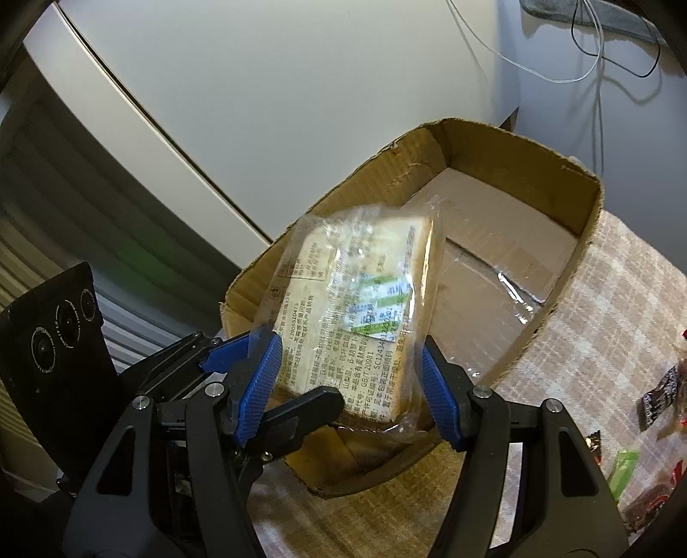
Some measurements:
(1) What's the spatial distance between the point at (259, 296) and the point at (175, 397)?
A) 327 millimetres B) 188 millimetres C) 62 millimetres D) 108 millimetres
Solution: D
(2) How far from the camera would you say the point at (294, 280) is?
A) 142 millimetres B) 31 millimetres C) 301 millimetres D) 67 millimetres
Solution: A
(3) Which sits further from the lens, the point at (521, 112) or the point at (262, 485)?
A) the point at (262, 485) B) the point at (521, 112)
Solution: B
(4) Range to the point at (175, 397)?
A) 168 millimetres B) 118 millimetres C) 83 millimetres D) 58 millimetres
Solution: B
